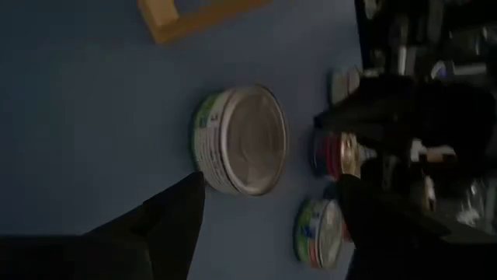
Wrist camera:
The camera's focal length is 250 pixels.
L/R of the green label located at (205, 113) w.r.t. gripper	Left
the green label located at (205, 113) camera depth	18.3 centimetres
